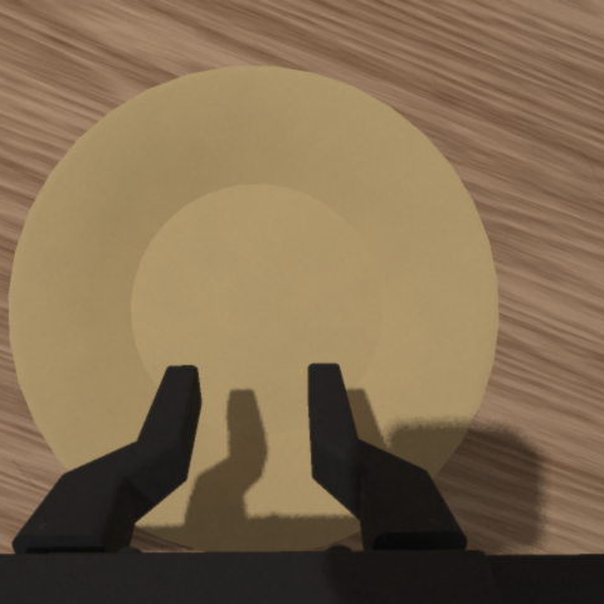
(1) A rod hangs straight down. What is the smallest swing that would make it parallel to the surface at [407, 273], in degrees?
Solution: about 63°
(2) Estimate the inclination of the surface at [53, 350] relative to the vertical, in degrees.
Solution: about 61°
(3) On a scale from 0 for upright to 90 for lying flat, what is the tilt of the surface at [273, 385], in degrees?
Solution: about 90°
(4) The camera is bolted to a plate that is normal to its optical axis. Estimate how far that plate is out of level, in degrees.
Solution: about 5°
